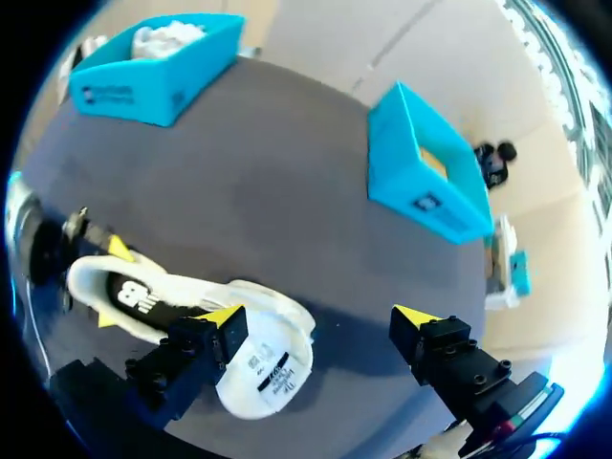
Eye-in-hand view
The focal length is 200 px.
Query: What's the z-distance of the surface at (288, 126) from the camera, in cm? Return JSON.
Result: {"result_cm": 35}
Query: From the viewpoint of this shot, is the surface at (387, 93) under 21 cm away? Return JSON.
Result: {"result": false}
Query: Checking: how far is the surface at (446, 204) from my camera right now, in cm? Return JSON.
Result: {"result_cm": 35}
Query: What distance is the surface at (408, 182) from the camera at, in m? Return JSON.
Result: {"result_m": 0.32}
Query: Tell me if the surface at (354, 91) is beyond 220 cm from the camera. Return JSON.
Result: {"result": false}
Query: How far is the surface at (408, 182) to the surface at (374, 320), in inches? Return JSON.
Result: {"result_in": 10}
